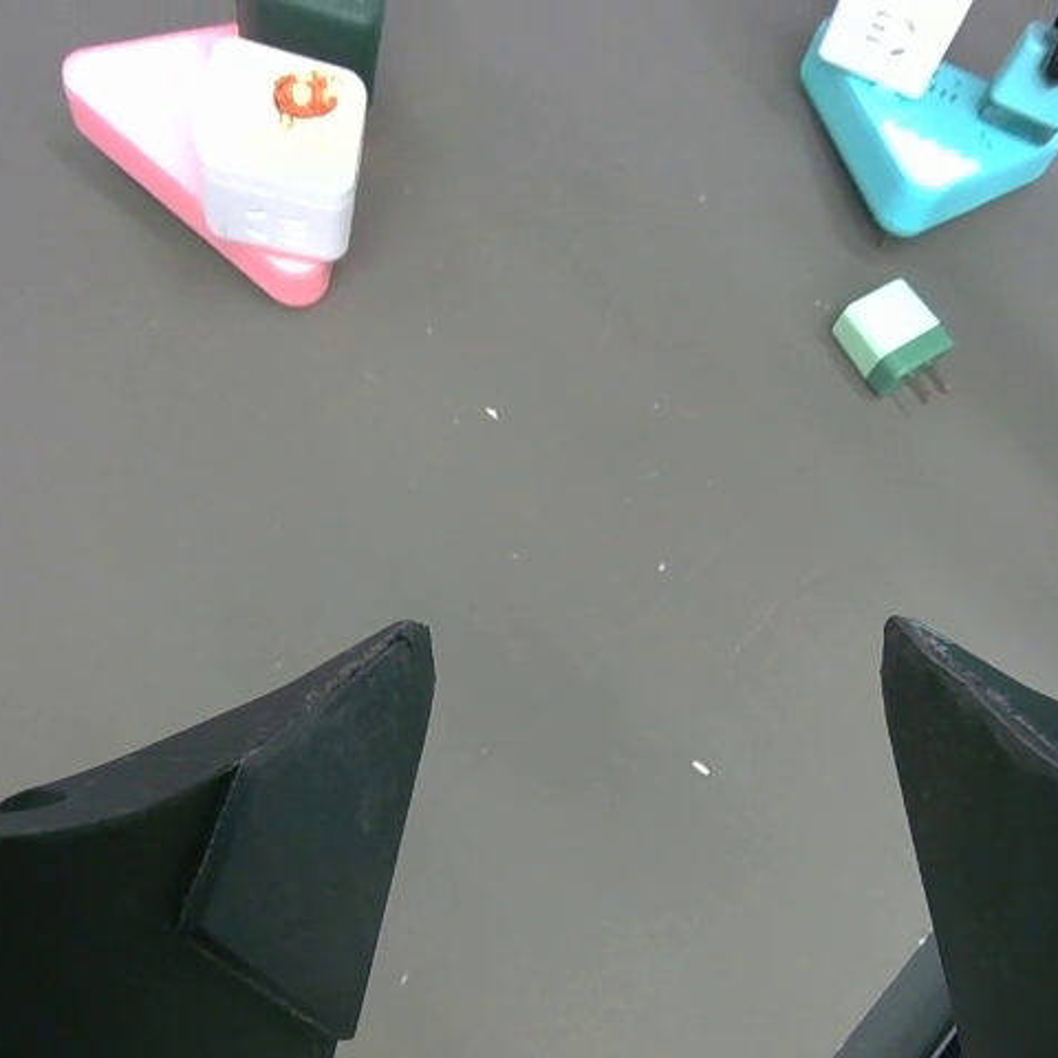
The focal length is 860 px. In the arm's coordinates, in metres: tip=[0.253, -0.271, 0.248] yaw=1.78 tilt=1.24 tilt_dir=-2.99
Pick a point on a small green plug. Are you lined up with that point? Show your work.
Small green plug: at (893, 340)
Going straight down, the gripper lands at: (570, 767)
Error right in the image ≈ 0.149 m
Error up in the image ≈ 0.201 m
Image right, in the arm's axes = (cos(yaw), sin(yaw)) = (cos(1.78), sin(1.78)) = (-0.208, 0.978)
Image up, in the arm's axes = (-sin(yaw), cos(yaw)) = (-0.978, -0.208)
Move = error right × image right + error up × image up = 0.149 × (-0.208, 0.978) + 0.201 × (-0.978, -0.208) = (-0.228, 0.104) m
New position = tip + move = (0.253, -0.271) + (-0.228, 0.104) = (0.025, -0.167) m
Distance to move = √((-0.228)² + 0.104²) = 0.251 m
Lined up (within 0.02 m)? 0.251 ≥ 0.02, so no
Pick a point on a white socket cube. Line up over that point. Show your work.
White socket cube: at (276, 133)
Going straight down, the gripper lands at: (570, 767)
Error right in the image ≈ -0.125 m
Error up in the image ≈ 0.220 m
Image right, in the arm's axes = (cos(yaw), sin(yaw)) = (cos(1.78), sin(1.78)) = (-0.208, 0.978)
Image up, in the arm's axes = (-sin(yaw), cos(yaw)) = (-0.978, -0.208)
Move = error right × image right + error up × image up = -0.125 × (-0.208, 0.978) + 0.220 × (-0.978, -0.208) = (-0.189, -0.168) m
New position = tip + move = (0.253, -0.271) + (-0.189, -0.168) = (0.064, -0.439) m
Distance to move = √((-0.189)² + (-0.168)²) = 0.253 m
Lined up before the move (within 0.02 m)? 0.253 ≥ 0.02, so no
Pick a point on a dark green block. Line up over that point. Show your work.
Dark green block: at (336, 31)
Going straight down, the gripper lands at: (570, 767)
Error right in the image ≈ -0.114 m
Error up in the image ≈ 0.289 m
Image right, in the arm's axes = (cos(yaw), sin(yaw)) = (cos(1.78), sin(1.78)) = (-0.208, 0.978)
Image up, in the arm's axes = (-sin(yaw), cos(yaw)) = (-0.978, -0.208)
Move = error right × image right + error up × image up = -0.114 × (-0.208, 0.978) + 0.289 × (-0.978, -0.208) = (-0.259, -0.172) m
New position = tip + move = (0.253, -0.271) + (-0.259, -0.172) = (-0.006, -0.443) m
Distance to move = √((-0.259)² + (-0.172)²) = 0.311 m
Lined up before the move (within 0.02 m)? 0.311 ≥ 0.02, so no
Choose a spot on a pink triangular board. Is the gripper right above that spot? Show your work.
Pink triangular board: at (131, 89)
Going straight down, the gripper lands at: (570, 767)
Error right in the image ≈ -0.203 m
Error up in the image ≈ 0.273 m
Image right, in the arm's axes = (cos(yaw), sin(yaw)) = (cos(1.78), sin(1.78)) = (-0.208, 0.978)
Image up, in the arm's axes = (-sin(yaw), cos(yaw)) = (-0.978, -0.208)
Move = error right × image right + error up × image up = -0.203 × (-0.208, 0.978) + 0.273 × (-0.978, -0.208) = (-0.225, -0.255) m
New position = tip + move = (0.253, -0.271) + (-0.225, -0.255) = (0.028, -0.526) m
Distance to move = √((-0.225)² + (-0.255)²) = 0.340 m
Lined up (within 0.02 m)? 0.340 ≥ 0.02, so no
